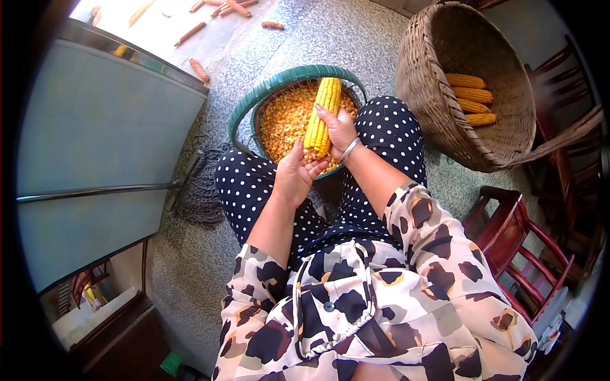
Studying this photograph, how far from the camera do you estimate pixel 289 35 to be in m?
0.659

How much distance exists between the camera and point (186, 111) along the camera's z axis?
2.036ft

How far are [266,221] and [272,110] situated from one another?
1.128 ft

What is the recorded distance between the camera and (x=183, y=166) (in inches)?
29.52

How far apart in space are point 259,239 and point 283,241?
0.137ft

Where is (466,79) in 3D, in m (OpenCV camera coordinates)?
(0.607, -0.427, 0.522)

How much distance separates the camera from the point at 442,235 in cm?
22.2

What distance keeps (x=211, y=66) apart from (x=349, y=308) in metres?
1.004

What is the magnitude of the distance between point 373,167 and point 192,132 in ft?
2.598

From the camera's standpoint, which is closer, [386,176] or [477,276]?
[477,276]

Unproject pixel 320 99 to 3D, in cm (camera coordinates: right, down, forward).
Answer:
(0.9, -16.7, 35.9)

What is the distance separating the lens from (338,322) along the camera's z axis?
0.170 metres

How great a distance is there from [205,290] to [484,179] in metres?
1.535

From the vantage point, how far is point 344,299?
0.188 m

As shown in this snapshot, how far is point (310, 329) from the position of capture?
16.4cm

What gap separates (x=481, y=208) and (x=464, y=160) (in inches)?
21.40

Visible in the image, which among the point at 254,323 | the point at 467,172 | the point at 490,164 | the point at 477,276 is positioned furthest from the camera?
the point at 467,172

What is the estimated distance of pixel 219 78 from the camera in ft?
2.284

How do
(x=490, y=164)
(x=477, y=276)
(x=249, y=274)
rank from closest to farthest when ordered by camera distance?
(x=477, y=276), (x=249, y=274), (x=490, y=164)

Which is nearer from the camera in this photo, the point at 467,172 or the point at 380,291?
the point at 380,291

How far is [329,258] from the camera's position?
0.301 meters

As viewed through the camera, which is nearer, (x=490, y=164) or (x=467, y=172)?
(x=490, y=164)

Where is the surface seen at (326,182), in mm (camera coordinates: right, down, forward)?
(38, -10, 741)
